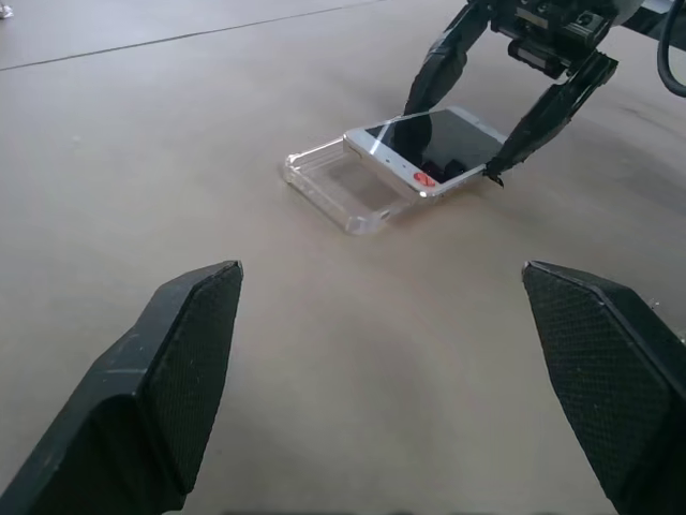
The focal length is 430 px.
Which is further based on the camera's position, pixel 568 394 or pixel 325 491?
pixel 325 491

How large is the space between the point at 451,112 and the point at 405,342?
0.560ft

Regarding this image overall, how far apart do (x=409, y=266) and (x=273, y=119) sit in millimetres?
124

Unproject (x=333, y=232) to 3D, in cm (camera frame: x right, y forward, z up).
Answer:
(-0.4, 19.4, 1.2)

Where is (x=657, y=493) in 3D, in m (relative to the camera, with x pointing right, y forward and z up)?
(0.045, 0.060, -0.034)

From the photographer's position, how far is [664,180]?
0.291m

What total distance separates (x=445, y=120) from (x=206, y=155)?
0.465 feet

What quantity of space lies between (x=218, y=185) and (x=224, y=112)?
0.064 meters

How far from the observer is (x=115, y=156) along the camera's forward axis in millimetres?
190

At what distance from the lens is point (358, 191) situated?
0.709 ft

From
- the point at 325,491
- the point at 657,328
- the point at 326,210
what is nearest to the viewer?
the point at 657,328

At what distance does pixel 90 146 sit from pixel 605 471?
0.217m

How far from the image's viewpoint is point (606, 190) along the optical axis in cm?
26.6

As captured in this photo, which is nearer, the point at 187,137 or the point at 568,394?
the point at 568,394

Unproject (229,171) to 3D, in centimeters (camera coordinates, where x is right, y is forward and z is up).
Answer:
(-5.5, 20.5, 4.3)

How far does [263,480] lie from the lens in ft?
0.349

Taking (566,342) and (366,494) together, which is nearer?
(566,342)

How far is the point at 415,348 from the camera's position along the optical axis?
0.512ft

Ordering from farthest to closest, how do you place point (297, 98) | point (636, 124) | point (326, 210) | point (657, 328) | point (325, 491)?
point (636, 124), point (297, 98), point (326, 210), point (325, 491), point (657, 328)

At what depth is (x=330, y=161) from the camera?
22.9 centimetres

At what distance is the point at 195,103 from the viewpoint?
0.236 meters

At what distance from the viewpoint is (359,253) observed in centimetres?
18.8

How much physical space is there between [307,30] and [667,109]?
1.083ft
